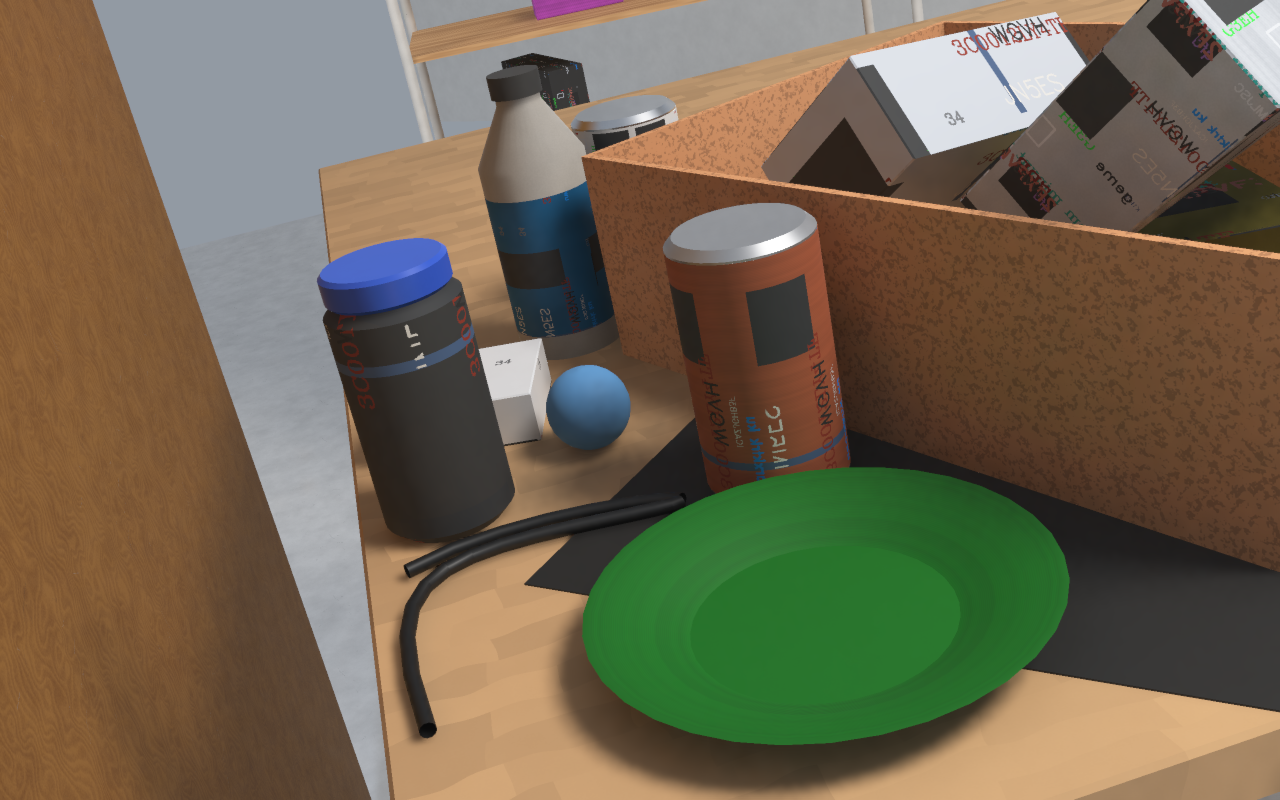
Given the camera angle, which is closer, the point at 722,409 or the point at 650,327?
the point at 722,409

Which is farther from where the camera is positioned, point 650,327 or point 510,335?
point 510,335

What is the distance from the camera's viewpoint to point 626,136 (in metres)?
0.80

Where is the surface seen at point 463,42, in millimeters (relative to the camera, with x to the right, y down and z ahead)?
(-258, -523, 1962)

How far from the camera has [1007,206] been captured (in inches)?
22.56

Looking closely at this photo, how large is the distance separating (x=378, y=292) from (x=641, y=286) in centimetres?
20.7

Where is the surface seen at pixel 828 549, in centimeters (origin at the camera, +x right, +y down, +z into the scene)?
(7.7, 6.1, 54.6)

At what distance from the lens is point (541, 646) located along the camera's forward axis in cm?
53.1

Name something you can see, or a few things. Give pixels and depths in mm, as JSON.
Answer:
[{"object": "bottle", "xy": [544, 221], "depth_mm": 765}]

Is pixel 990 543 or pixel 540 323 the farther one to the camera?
pixel 540 323

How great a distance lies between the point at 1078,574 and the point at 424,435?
0.28 metres

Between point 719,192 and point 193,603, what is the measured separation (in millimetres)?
584

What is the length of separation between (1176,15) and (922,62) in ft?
0.79

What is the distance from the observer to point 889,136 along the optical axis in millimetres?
670

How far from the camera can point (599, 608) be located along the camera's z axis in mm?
513

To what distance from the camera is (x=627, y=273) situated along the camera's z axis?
2.456 ft

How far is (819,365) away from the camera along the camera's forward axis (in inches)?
22.42

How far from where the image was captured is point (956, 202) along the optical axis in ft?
2.54
